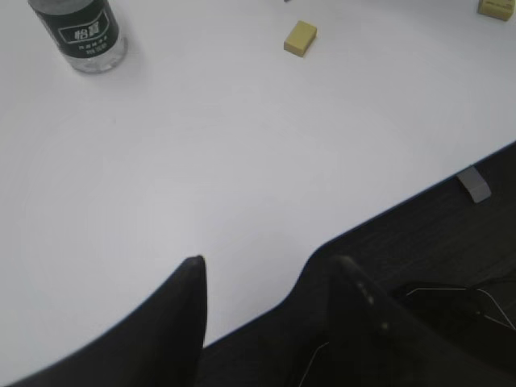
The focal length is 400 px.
Right or left: which way to slide the gripper toward the bottle at (83, 27)? Answer: Left
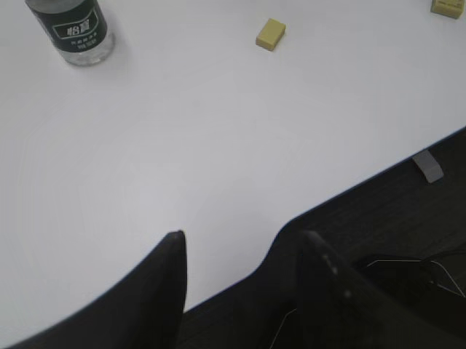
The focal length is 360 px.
Right or left: which way to slide the gripper toward the yellow eraser at (271, 34)? Answer: Right
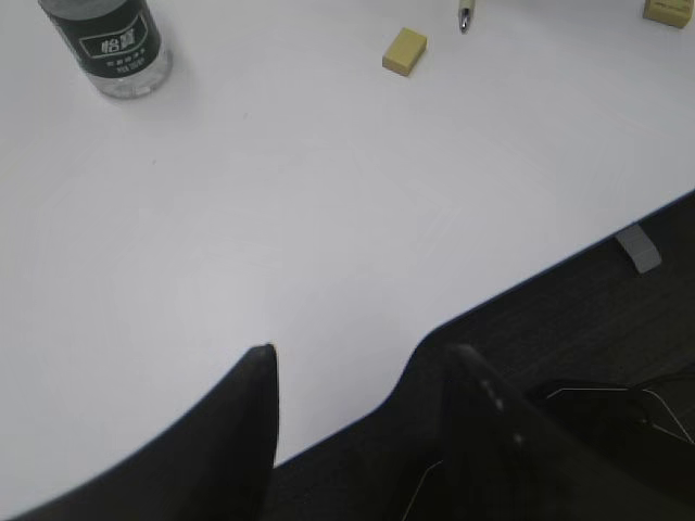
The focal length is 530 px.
Right or left: which way to slide the gripper toward the bottle at (112, 37)? Answer: Left
